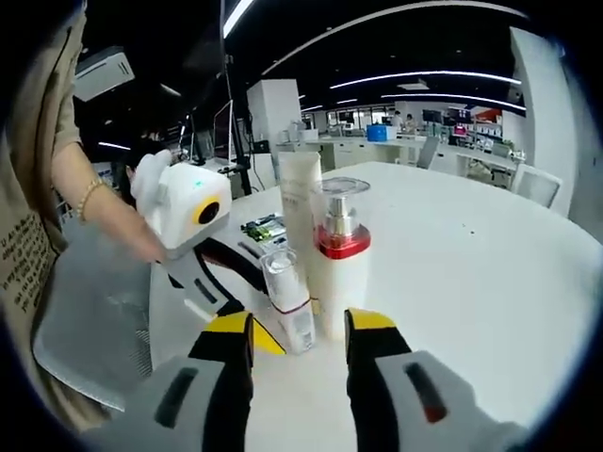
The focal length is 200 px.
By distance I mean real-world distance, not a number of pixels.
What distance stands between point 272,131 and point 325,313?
4654 mm

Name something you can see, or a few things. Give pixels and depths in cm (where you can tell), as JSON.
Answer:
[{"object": "grey mesh chair", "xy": [94, 301]}, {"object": "white REVITALIFT tube", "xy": [300, 202], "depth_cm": 17.1}, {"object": "white table", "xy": [471, 282]}]

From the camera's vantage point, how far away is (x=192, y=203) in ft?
0.413

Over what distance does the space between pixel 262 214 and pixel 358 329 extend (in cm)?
48.9

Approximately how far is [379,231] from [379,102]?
19.439 feet

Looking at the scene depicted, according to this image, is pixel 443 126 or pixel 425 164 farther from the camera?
pixel 443 126

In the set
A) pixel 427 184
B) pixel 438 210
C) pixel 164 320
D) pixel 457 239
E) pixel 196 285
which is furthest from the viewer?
pixel 427 184

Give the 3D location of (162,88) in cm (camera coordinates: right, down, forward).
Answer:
(-103.5, -104.0, 95.7)

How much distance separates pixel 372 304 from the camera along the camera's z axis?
0.225 meters

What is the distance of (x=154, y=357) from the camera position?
0.163 m

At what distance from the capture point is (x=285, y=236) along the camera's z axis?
1.356ft

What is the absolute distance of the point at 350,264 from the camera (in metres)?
0.139

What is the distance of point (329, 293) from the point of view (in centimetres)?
15.5

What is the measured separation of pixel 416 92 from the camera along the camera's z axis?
3.865m

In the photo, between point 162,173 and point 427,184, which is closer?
point 162,173

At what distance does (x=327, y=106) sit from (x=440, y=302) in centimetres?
618.0

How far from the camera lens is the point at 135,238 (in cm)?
14.3

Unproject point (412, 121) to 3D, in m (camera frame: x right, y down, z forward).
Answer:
(3.042, -2.799, 4.163)
